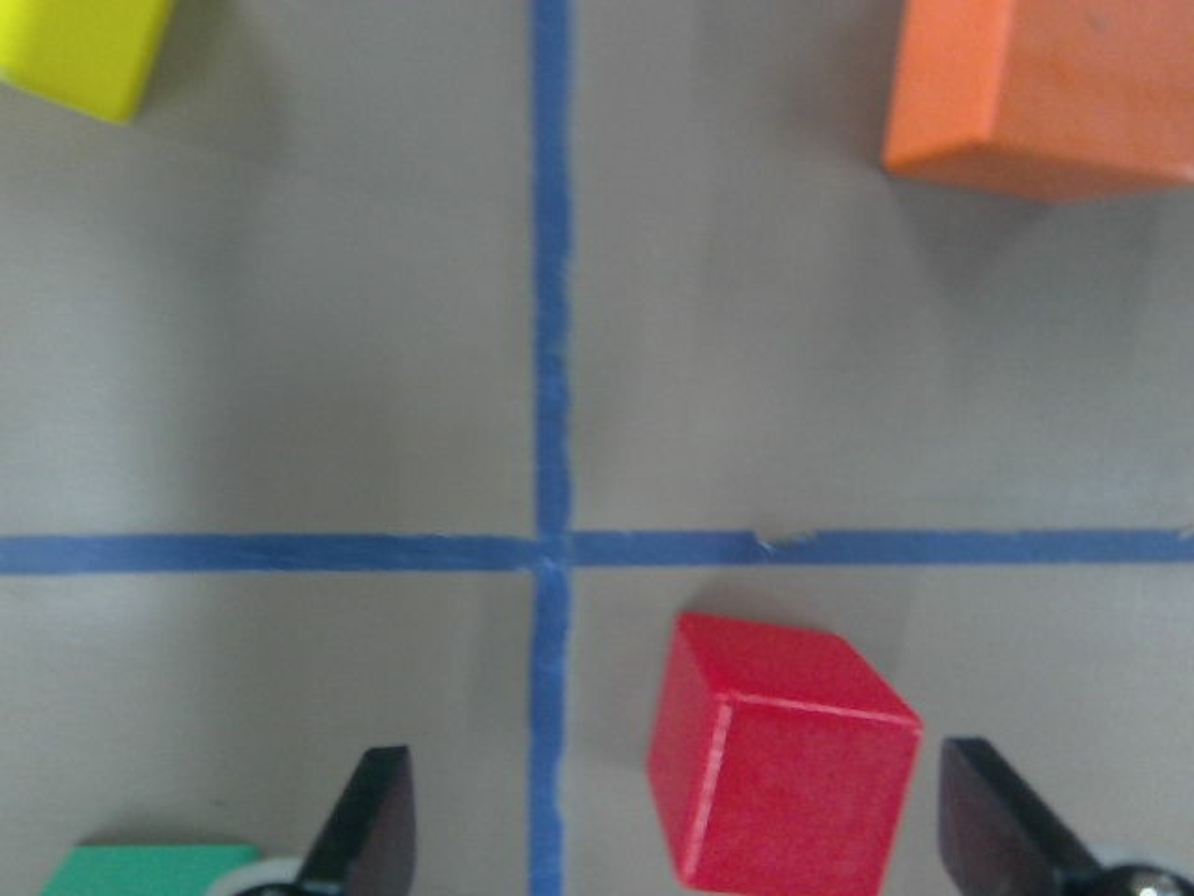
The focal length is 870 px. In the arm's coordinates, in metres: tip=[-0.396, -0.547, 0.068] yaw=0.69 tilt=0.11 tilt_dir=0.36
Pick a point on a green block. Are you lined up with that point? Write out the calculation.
Green block: pixel (94, 868)
Spot straight below the gripper: (620, 623)
Gap right in the picture: about -0.138 m
Gap up in the picture: about -0.054 m
Picture right, in the arm's axes = (cos(yaw), sin(yaw)) = (cos(0.69), sin(0.69)) = (0.771, 0.637)
Picture up, in the arm's axes = (-sin(yaw), cos(yaw)) = (-0.637, 0.771)
Move = gap right * picture right + gap up * picture up = -0.138 * (0.771, 0.637) + (-0.054) * (-0.637, 0.771) = (-0.072, -0.130) m
New position = tip + move = (-0.396, -0.547) + (-0.072, -0.130) = (-0.468, -0.677) m
Distance to move = sqrt((-0.072)^2 + (-0.130)^2) = 0.149 m
Lined up (within 0.02 m)? 0.149 >= 0.02, so no
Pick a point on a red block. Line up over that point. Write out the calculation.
Red block: pixel (786, 745)
Spot straight below the gripper: (620, 623)
Gap right in the picture: about 0.031 m
Gap up in the picture: about -0.013 m
Picture right, in the arm's axes = (cos(yaw), sin(yaw)) = (cos(0.69), sin(0.69)) = (0.771, 0.637)
Picture up, in the arm's axes = (-sin(yaw), cos(yaw)) = (-0.637, 0.771)
Move = gap right * picture right + gap up * picture up = 0.031 * (0.771, 0.637) + (-0.013) * (-0.637, 0.771) = (0.032, 0.010) m
New position = tip + move = (-0.396, -0.547) + (0.032, 0.010) = (-0.364, -0.537) m
Distance to move = sqrt(0.032^2 + 0.010^2) = 0.034 m
Lined up to begin with (within 0.02 m)? 0.034 >= 0.02, so no
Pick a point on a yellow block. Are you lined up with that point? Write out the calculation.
Yellow block: pixel (84, 55)
Spot straight below the gripper: (620, 623)
Gap right in the picture: about -0.107 m
Gap up in the picture: about 0.135 m
Picture right, in the arm's axes = (cos(yaw), sin(yaw)) = (cos(0.69), sin(0.69)) = (0.771, 0.637)
Picture up, in the arm's axes = (-sin(yaw), cos(yaw)) = (-0.637, 0.771)
Move = gap right * picture right + gap up * picture up = -0.107 * (0.771, 0.637) + 0.135 * (-0.637, 0.771) = (-0.168, 0.036) m
New position = tip + move = (-0.396, -0.547) + (-0.168, 0.036) = (-0.564, -0.511) m
Distance to move = sqrt((-0.168)^2 + 0.036^2) = 0.172 m
Lined up (within 0.02 m)? 0.172 >= 0.02, so no
